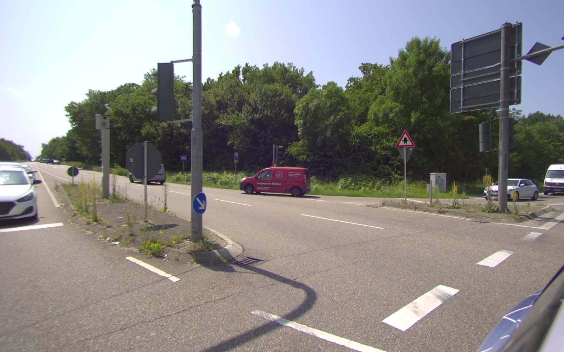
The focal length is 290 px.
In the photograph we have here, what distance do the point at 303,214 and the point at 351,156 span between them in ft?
52.9

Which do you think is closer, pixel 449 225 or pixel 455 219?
pixel 449 225

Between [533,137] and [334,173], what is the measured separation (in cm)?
6950

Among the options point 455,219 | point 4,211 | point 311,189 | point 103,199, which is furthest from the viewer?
point 311,189

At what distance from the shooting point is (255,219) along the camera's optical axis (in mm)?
8609

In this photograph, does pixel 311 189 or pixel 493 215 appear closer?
pixel 493 215

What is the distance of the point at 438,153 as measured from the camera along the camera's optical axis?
92.1ft

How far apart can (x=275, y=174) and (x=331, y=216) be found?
29.2 feet

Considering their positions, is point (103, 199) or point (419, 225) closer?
point (419, 225)

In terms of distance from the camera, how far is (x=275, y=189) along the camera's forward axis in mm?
18191

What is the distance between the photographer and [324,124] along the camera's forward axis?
25.1 metres

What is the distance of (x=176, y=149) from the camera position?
43007 millimetres

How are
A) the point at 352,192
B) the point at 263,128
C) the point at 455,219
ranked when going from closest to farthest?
the point at 455,219, the point at 352,192, the point at 263,128

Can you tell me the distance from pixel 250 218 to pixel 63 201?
7.78m

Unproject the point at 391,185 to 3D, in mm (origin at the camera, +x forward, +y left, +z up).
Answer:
(22807, -8855, -994)

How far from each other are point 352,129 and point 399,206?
17955mm

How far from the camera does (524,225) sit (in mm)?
8528

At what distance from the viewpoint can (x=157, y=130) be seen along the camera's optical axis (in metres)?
36.1

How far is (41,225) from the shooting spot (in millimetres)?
7487

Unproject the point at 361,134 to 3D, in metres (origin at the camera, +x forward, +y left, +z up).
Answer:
(27.77, -7.96, 3.54)

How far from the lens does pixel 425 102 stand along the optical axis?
2568 cm

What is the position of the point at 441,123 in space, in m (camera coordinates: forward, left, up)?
(25.60, -14.34, 4.18)

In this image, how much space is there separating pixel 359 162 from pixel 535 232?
19.7 meters
